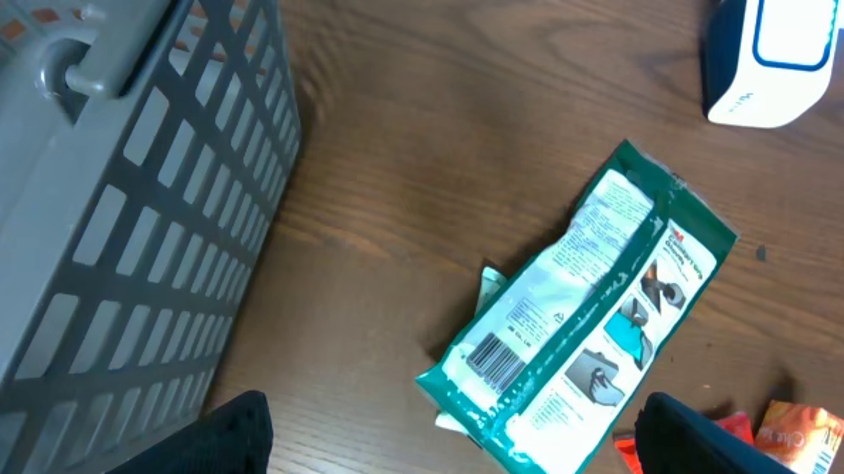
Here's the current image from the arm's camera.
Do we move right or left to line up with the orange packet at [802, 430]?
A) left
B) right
B
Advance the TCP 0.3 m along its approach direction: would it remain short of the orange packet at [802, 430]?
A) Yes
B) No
B
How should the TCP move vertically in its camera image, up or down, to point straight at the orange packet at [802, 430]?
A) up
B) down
B
